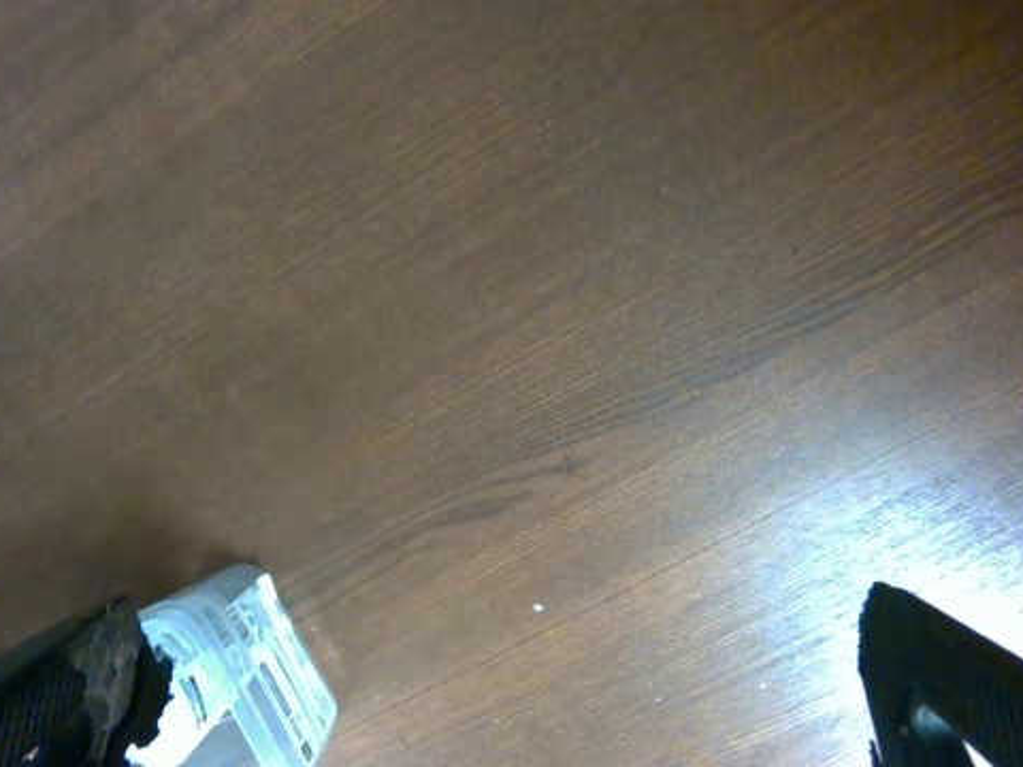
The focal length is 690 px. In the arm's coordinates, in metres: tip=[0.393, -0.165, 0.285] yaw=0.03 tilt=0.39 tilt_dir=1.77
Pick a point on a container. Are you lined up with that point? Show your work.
Container: at (252, 712)
Going straight down, the gripper lands at: (514, 418)
Gap right in the image ≈ -0.118 m
Gap up in the image ≈ -0.130 m
Image right, in the arm's axes = (cos(yaw), sin(yaw)) = (cos(0.03), sin(0.03)) = (1.000, 0.030)
Image up, in the arm's axes = (-sin(yaw), cos(yaw)) = (-0.030, 1.000)
Move = gap right × image right + gap up × image up = -0.118 × (1.000, 0.030) + (-0.130) × (-0.030, 1.000) = (-0.114, -0.134) m
Goal = tip + move = (0.393, -0.165) + (-0.114, -0.134) = (0.279, -0.299) m
Distance to move = √((-0.114)² + (-0.134)²) = 0.176 m
Lined up (within 0.02 m)? 0.176 ≥ 0.02, so no
